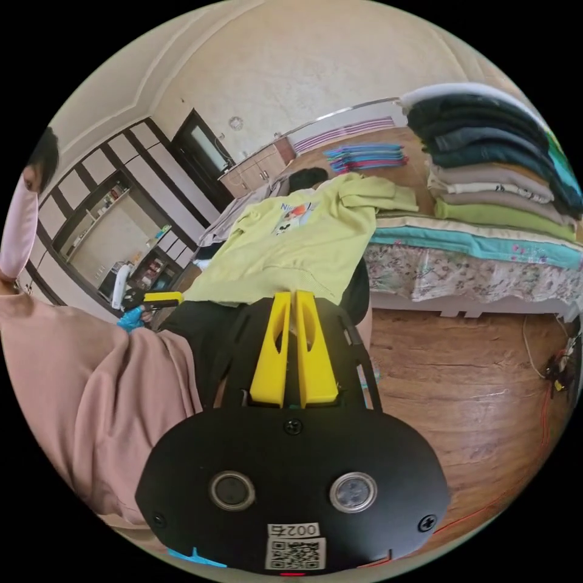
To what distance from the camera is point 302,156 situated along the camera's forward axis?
6.289 feet

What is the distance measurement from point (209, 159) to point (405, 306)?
165.36 inches

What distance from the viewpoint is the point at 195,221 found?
3.188m

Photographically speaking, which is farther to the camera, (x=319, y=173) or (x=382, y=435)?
(x=319, y=173)

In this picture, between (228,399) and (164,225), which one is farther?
(164,225)

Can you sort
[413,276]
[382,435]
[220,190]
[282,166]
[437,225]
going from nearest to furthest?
[382,435] → [437,225] → [413,276] → [282,166] → [220,190]

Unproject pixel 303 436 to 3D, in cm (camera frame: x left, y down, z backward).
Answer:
(-0.3, 4.4, -4.2)

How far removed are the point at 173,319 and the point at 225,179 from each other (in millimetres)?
3073

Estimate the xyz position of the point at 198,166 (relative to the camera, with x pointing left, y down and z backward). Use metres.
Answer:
(2.140, -2.841, -2.815)

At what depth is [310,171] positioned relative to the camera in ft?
2.680

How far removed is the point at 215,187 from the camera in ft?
10.569

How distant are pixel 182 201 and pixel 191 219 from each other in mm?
469

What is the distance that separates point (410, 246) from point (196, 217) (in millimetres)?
4049

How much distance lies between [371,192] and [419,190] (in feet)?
0.777

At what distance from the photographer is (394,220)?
1.317 feet

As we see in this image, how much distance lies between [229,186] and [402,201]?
3.115 meters

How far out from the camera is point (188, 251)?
3171 millimetres

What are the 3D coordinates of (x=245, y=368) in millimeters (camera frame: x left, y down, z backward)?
(21, 32, -67)

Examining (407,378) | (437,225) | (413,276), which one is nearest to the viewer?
(437,225)

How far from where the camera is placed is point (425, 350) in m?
0.665

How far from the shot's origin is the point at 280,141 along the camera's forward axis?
188.2cm

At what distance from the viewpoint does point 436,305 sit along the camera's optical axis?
63.8cm

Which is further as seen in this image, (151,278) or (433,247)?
(151,278)
